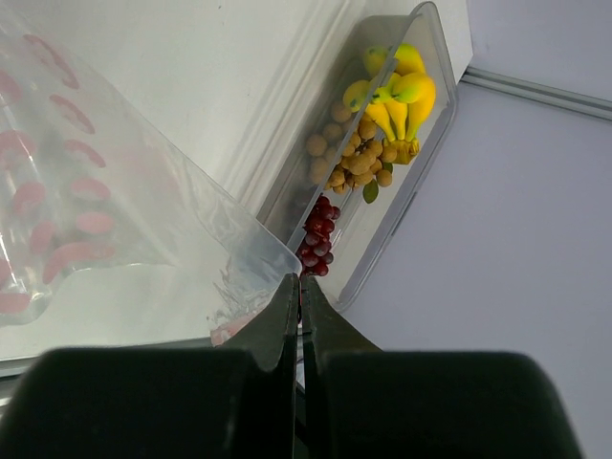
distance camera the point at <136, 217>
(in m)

0.354 metres.

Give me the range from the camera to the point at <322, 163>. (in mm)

435 millimetres.

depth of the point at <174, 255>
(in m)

0.412 metres.

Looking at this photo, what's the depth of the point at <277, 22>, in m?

0.384 metres.

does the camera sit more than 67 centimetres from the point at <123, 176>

No.

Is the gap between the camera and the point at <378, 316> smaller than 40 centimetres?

No.

